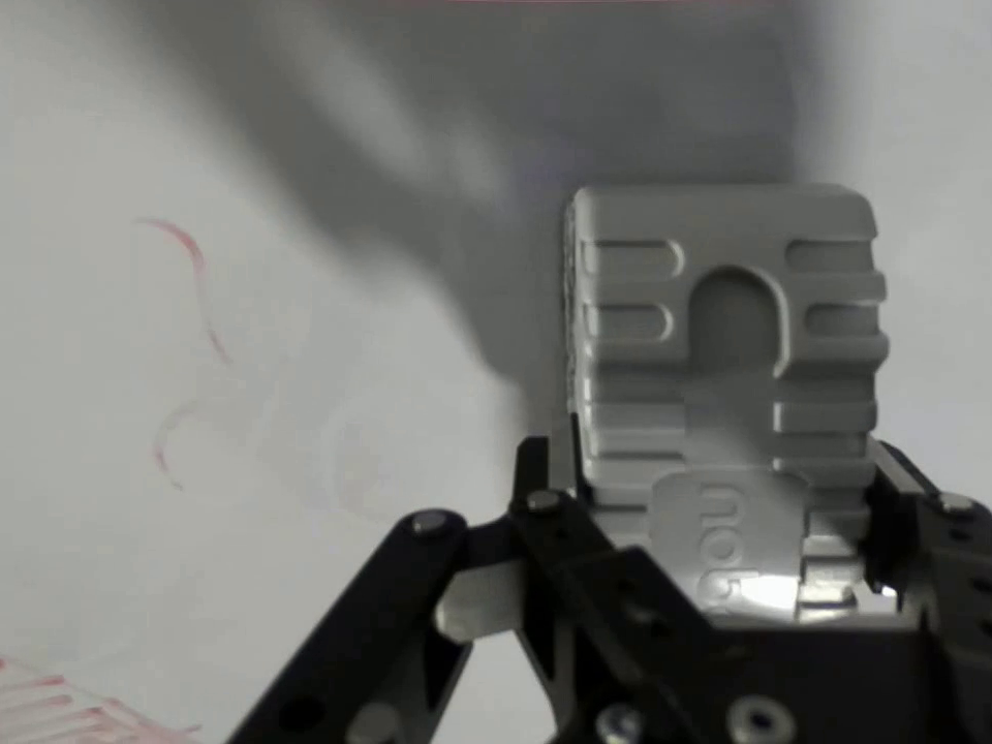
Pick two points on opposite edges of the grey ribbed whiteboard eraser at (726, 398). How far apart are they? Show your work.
Physical size ≈ 8.1 cm
Endpoints: (726, 185), (726, 614)
Size in pixels = 614 - 185 = 429 px
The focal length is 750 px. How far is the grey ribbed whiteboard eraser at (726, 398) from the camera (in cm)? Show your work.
Depth = focal length * physical size / size in pixels = 750 * 8.1 / 429 = 14.2 cm
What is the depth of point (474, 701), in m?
0.242
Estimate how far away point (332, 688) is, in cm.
8.5
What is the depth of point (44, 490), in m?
0.194
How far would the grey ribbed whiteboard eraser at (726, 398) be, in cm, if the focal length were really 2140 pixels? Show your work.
Depth = focal length * physical size / size in pixels = 2140 * 8.1 / 429 = 40.4 cm
